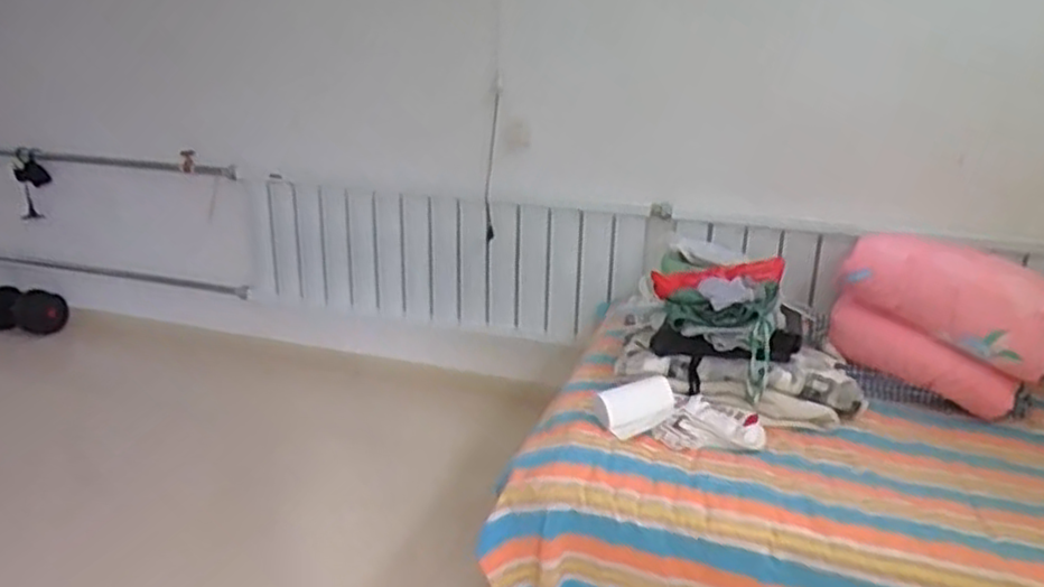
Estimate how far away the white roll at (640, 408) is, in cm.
195.0
